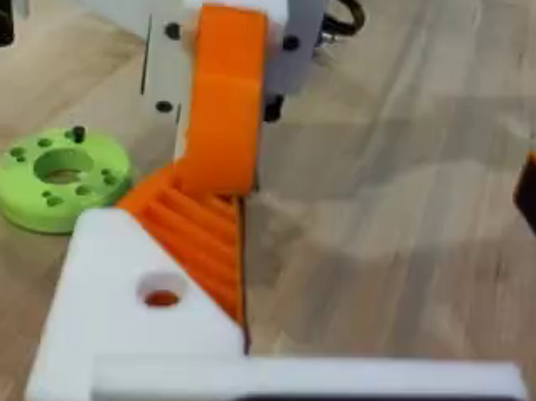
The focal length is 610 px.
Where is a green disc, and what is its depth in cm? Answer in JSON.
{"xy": [61, 174], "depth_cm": 42.1}
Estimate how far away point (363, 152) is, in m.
0.481
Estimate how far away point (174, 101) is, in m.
0.267
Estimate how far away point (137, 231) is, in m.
0.166
